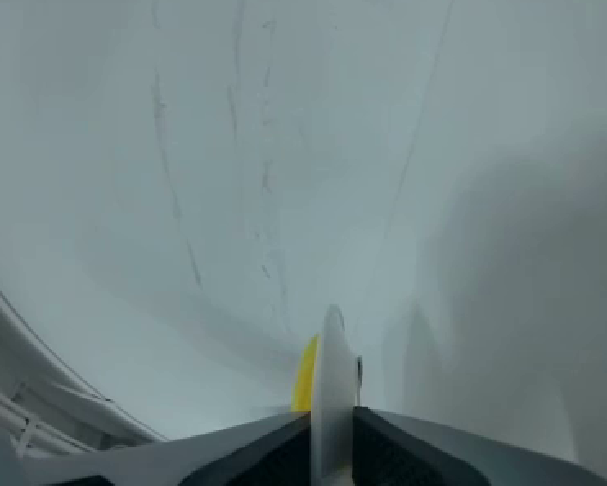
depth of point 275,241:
0.380 metres
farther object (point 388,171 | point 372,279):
point 372,279
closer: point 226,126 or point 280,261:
point 226,126
